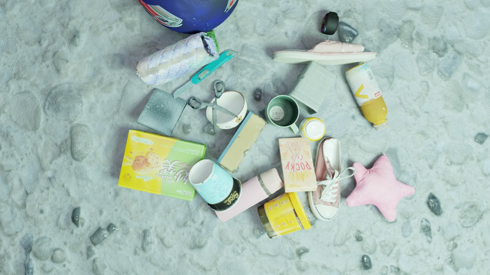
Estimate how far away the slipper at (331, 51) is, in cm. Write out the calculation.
Opposite edges: (272, 53), (376, 53)
Physical size across the view ≈ 27.9 cm
Apparent size = 376 - 272 = 104 px
Focal length ≈ 350 px
Distance = focal length × physical size / apparent size = 350 × 27.9 / 104 = 93.9 cm
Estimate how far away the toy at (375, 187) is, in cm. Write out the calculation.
Opposite edges: (353, 166), (414, 189)
Physical size across the view ≈ 18.4 cm
Apparent size = √((414 - 353)² + (189 - 166)²) = 65 px
Distance = focal length × physical size / apparent size = 350 × 18.4 / 65 = 99.1 cm
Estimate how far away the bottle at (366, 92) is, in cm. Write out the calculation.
Opposite edges: (355, 66), (381, 128)
Physical size across the view ≈ 18.9 cm
Apparent size = √((381 - 355)² + (128 - 66)²) = 67 px
Distance = focal length × physical size / apparent size = 350 × 18.9 / 67 = 98.7 cm
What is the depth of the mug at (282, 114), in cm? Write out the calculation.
Opposite edges: (274, 97), (296, 133)
Physical size across the view ≈ 11.4 cm
Apparent size = √((296 - 274)² + (133 - 97)²) = 42 px
Distance = focal length × physical size / apparent size = 350 × 11.4 / 42 = 95.0 cm
